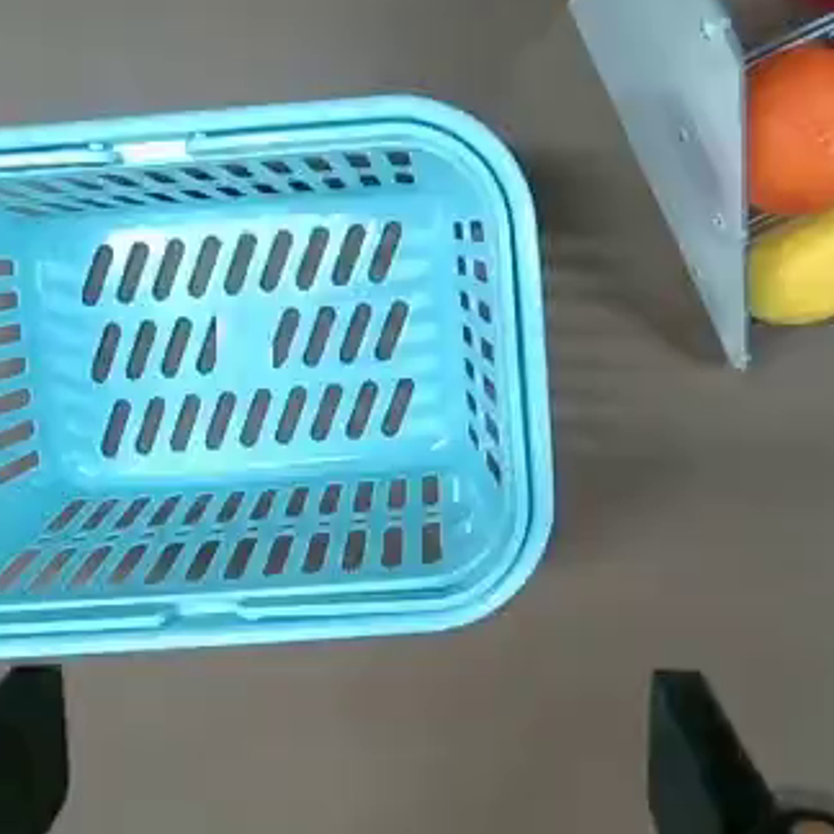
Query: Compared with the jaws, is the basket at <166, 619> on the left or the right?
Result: Left
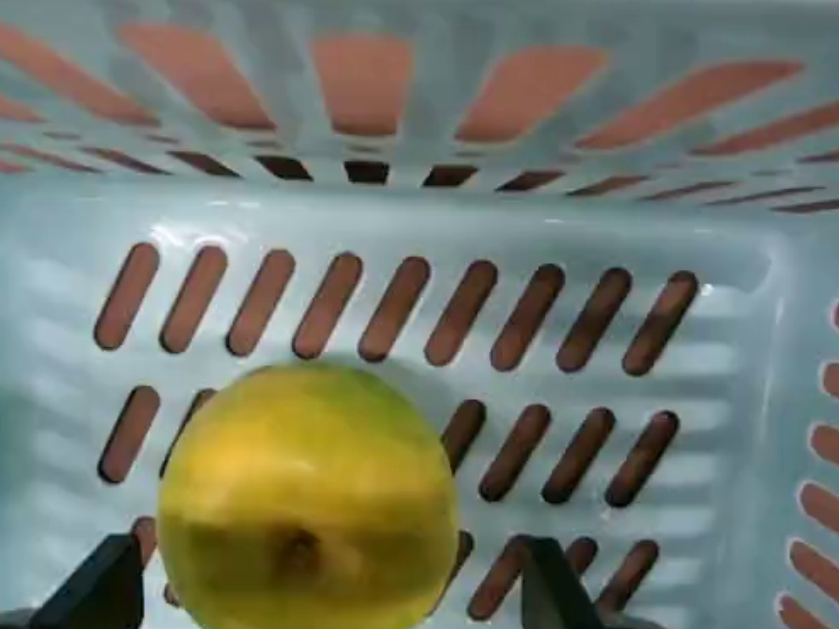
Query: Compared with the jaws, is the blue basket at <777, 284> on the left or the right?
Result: Right
